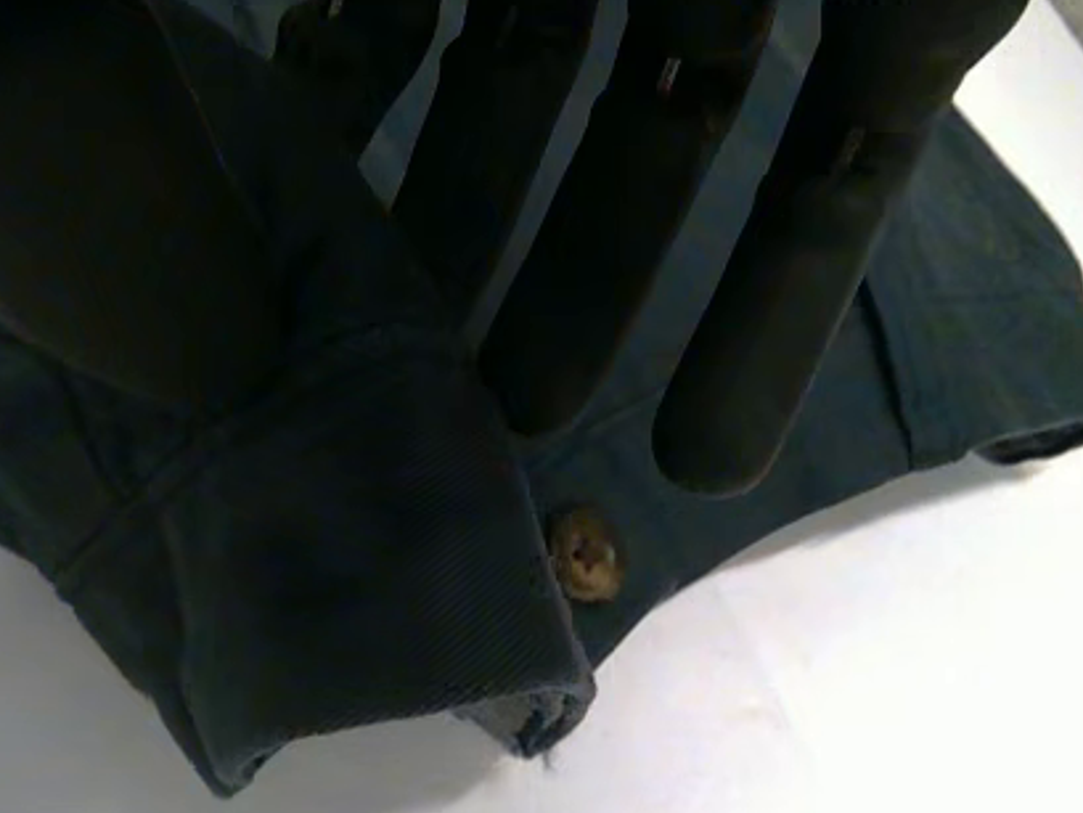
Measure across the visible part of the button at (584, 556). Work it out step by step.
Actual span ≈ 2.0 cm
Opposite edges: (570, 513), (600, 601)
Span in the image = √((600 - 570)² + (601 - 513)²) = 93 px
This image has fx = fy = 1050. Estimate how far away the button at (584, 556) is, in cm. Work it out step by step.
Depth = focal length × actual span / span in the image = 1050 × 2.0 / 93 = 22.6 cm
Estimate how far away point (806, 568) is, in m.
0.26
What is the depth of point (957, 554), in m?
0.30
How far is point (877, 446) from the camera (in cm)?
29.2
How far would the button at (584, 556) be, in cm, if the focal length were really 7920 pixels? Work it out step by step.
Depth = focal length × actual span / span in the image = 7920 × 2.0 / 93 = 170.3 cm
